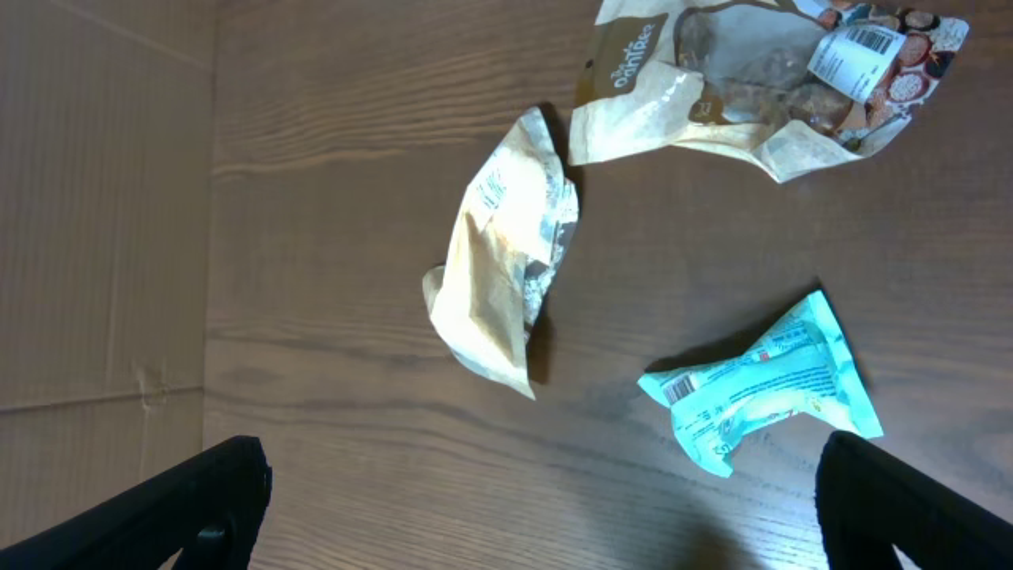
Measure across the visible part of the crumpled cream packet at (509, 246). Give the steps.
Real span: about 8.7 cm
Opposite edges: (452, 232), (560, 259)
Apparent span = sqrt((560 - 452)^2 + (259 - 232)^2) = 111 px
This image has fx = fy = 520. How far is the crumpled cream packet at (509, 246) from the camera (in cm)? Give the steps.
Depth = focal length * real span / apparent span = 520 * 8.7 / 111 = 40.8 cm
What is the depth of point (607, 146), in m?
0.361
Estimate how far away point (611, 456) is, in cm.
38.5
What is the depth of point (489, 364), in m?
0.380
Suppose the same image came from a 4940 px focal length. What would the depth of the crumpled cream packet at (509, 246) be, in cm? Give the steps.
Depth = focal length * real span / apparent span = 4940 * 8.7 / 111 = 387.2 cm
